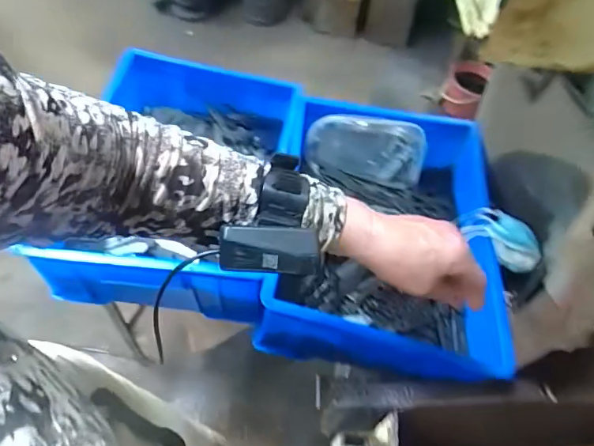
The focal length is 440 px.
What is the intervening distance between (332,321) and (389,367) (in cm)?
12.0

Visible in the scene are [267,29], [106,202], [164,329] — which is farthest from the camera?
[267,29]

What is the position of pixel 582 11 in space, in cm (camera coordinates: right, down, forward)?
(21.6, -16.0, 33.2)

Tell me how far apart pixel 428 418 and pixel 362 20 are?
235.4 centimetres

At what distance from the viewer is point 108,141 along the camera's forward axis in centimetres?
26.9

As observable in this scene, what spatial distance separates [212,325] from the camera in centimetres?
110.9

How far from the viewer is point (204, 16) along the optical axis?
2225 millimetres

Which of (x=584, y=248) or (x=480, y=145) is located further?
(x=480, y=145)

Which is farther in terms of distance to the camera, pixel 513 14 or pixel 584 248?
pixel 584 248

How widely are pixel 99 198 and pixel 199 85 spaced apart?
549 mm

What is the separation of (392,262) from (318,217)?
71 mm

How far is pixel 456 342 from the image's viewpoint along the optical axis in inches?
23.03

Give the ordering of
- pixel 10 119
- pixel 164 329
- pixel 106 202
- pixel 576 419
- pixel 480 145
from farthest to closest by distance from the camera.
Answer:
pixel 164 329 → pixel 480 145 → pixel 576 419 → pixel 106 202 → pixel 10 119

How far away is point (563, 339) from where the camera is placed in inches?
17.68

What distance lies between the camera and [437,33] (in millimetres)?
2425

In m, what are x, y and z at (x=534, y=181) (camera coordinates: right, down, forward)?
(0.307, -0.054, 0.568)

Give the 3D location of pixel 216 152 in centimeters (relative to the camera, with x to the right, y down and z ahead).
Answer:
(-6.0, -5.2, 32.3)

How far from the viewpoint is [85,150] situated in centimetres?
24.3

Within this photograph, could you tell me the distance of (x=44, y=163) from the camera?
0.214 m

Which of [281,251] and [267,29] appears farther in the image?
[267,29]

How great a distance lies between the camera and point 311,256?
0.995 feet

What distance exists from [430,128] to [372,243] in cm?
45.6

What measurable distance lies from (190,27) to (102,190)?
87.24 inches
